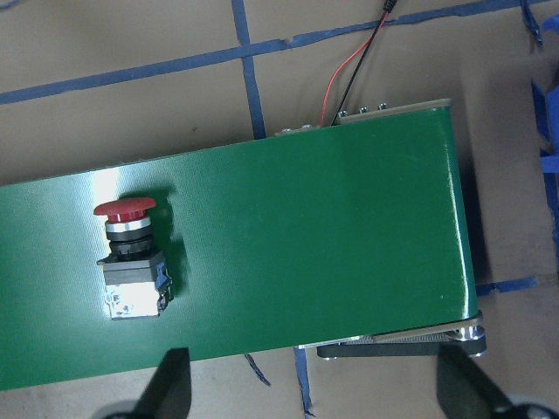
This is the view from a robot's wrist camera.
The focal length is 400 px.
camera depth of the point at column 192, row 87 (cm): 34.8
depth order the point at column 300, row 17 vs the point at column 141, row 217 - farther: point at column 300, row 17
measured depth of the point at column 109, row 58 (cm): 34.8
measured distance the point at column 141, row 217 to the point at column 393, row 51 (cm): 24.4
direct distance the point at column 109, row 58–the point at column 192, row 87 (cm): 7.7
